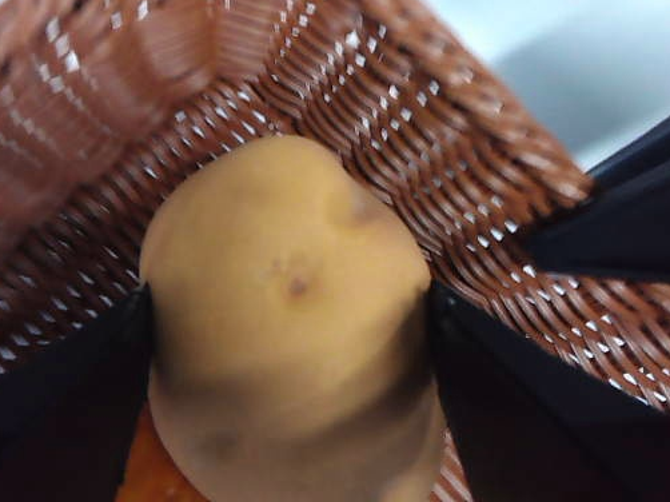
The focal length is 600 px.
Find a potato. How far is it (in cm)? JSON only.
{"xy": [294, 385], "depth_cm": 10.6}
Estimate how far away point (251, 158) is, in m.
0.13
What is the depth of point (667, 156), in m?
0.18
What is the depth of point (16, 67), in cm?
19.1
